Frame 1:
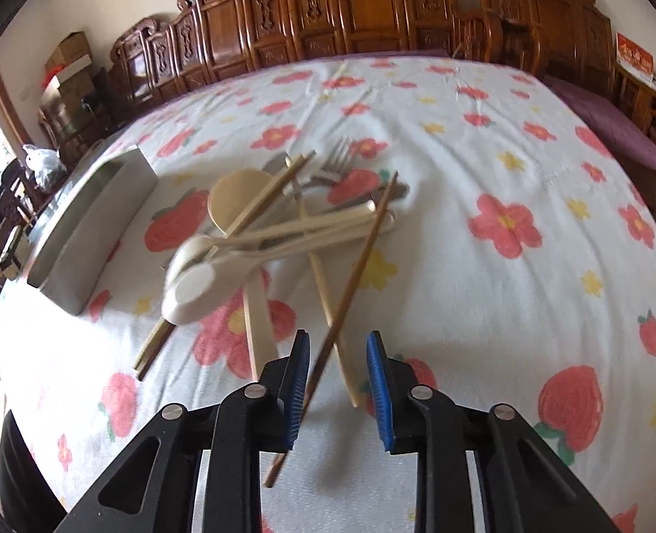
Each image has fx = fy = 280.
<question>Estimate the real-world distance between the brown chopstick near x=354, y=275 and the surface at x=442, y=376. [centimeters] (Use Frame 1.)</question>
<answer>7.2</answer>
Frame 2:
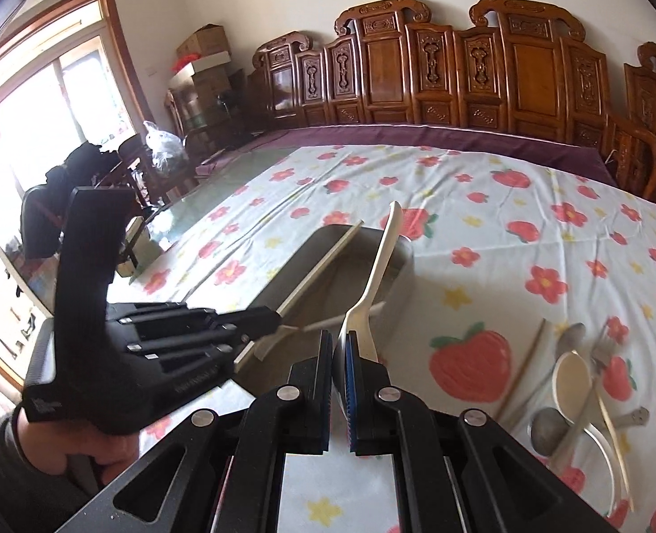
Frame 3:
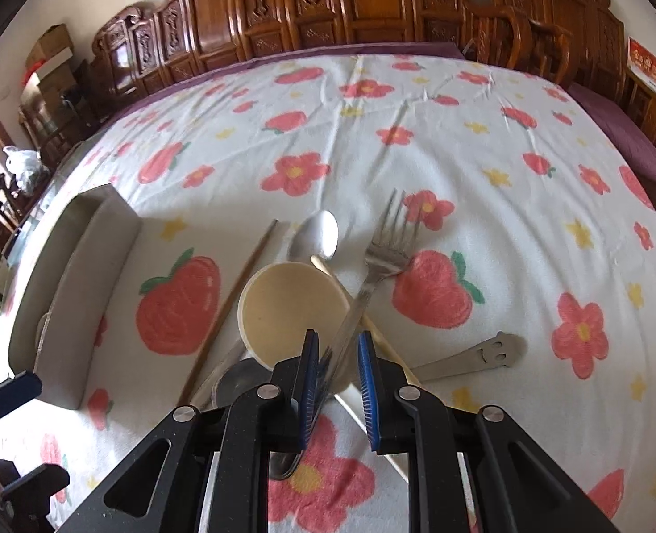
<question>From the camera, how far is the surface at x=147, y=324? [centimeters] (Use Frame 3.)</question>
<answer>16.5</answer>
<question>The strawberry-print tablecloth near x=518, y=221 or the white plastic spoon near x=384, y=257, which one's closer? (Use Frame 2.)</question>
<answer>white plastic spoon</answer>
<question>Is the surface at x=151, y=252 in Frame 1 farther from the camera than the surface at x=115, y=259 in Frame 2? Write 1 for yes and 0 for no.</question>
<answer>1</answer>
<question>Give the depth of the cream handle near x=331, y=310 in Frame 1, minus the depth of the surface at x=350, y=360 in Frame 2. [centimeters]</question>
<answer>4.7</answer>
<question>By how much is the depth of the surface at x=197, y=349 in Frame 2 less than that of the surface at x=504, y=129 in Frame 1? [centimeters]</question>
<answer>9.3</answer>
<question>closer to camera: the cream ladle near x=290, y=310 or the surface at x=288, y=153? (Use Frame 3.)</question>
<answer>cream ladle near x=290, y=310</answer>
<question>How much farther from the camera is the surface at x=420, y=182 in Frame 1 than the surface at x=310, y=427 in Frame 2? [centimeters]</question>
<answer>12.3</answer>
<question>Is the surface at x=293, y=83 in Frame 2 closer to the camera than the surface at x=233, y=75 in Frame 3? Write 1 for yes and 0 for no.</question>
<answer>0</answer>
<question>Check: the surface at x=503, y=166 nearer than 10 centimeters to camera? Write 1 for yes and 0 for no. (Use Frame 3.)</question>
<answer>0</answer>
